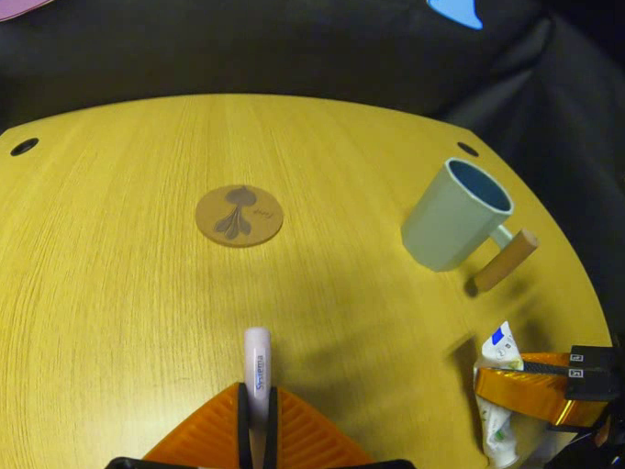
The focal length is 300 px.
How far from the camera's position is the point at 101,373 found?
0.15 m

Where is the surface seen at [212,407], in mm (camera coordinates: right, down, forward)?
(-41, 84, 101)

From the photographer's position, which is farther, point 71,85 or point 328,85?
point 328,85

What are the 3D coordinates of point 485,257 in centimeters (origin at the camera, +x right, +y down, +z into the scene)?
(23.0, 2.5, 34.2)

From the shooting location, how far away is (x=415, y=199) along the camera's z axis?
0.39m

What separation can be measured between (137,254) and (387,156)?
1.306ft

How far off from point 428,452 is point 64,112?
0.78 m

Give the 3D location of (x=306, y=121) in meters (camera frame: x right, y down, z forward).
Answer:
(-0.004, -0.224, 0.485)

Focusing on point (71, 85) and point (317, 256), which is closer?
point (317, 256)

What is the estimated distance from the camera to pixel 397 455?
15.5 cm

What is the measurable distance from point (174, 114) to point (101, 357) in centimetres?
43.3

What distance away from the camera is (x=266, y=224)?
286 mm

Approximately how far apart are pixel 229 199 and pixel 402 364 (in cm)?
24.4

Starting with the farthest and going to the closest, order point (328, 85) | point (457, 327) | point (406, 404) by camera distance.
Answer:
point (328, 85) → point (457, 327) → point (406, 404)

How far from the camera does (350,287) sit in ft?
0.84

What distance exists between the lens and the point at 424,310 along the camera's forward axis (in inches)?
10.18

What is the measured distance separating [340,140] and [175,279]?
35.8cm

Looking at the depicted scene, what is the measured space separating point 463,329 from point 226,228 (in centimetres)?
25.6

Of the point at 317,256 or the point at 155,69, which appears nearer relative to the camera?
the point at 317,256

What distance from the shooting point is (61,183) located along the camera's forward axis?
0.864 feet

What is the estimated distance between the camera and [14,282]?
0.17m

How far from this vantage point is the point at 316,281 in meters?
0.25

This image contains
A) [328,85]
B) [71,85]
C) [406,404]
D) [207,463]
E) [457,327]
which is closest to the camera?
[207,463]
